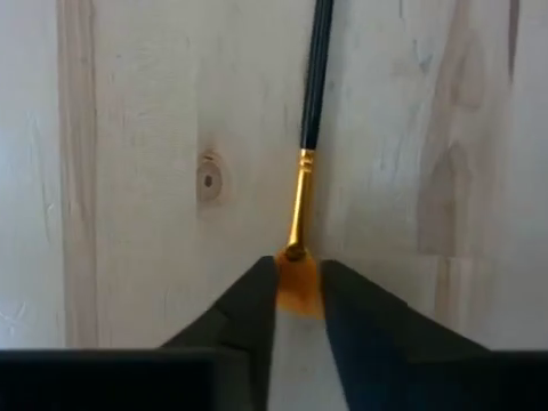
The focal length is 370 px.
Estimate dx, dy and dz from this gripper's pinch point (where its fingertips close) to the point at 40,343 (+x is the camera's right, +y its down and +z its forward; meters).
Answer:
(-0.082, 0.024, 0.006)

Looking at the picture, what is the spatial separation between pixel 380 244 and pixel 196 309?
0.187 ft

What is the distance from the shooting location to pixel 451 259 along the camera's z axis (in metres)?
0.102

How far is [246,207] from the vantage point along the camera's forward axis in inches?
4.15

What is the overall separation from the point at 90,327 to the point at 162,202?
1.83 inches

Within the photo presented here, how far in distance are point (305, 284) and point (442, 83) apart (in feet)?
0.212

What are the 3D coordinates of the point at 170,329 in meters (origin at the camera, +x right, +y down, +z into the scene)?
(-0.031, 0.038, 0.111)

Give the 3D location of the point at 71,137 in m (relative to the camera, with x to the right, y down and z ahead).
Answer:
(-0.060, -0.020, 0.108)

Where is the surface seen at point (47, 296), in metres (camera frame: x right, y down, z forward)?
(-0.071, 0.029, 0.114)

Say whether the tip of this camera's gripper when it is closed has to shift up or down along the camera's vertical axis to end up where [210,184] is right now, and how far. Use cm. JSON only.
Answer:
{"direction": "up", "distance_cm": 2.6}

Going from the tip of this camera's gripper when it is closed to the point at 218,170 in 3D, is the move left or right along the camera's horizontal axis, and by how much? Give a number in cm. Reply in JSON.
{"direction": "left", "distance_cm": 2.3}

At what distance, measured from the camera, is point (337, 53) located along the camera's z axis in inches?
3.91

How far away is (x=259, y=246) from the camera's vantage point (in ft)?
0.348

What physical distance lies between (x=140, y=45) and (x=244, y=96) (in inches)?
1.31

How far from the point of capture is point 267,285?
8.6 centimetres

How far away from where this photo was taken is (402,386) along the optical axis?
0.057m

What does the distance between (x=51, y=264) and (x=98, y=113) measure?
0.049m

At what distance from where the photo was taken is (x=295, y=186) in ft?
0.340

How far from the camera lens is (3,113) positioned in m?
0.109

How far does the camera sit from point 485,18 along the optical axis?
3.76 inches

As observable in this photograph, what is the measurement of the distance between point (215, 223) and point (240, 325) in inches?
1.79

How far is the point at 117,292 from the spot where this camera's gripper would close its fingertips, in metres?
0.056
